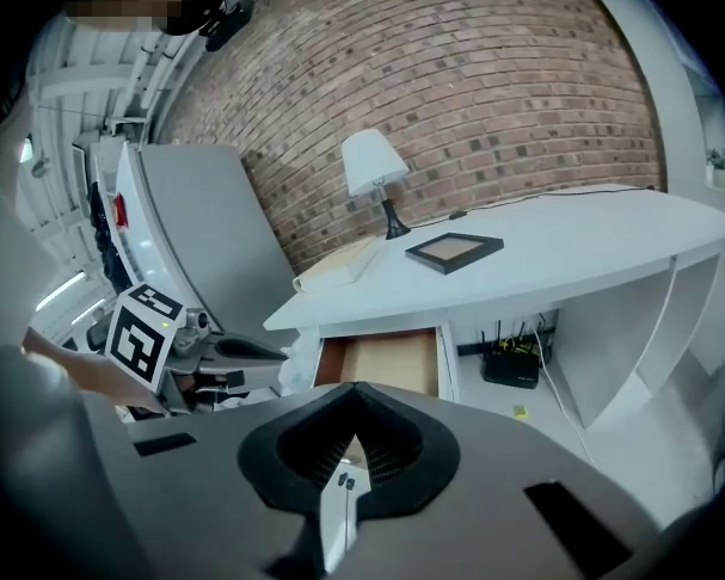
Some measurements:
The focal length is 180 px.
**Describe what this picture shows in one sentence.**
A fisheye view from a gripper shows a white desk with an open drawer, with a lamp and a dark picture frame on top, against a brick wall.

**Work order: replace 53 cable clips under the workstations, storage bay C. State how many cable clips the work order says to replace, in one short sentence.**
The work order says to replace 53 cable clips.

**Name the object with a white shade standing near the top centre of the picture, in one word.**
Lamp

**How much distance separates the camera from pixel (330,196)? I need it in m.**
approx. 0.760 m

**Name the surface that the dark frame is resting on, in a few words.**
A white desk

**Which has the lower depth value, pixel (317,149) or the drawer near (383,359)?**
the drawer near (383,359)

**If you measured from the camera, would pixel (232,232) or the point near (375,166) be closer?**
the point near (375,166)

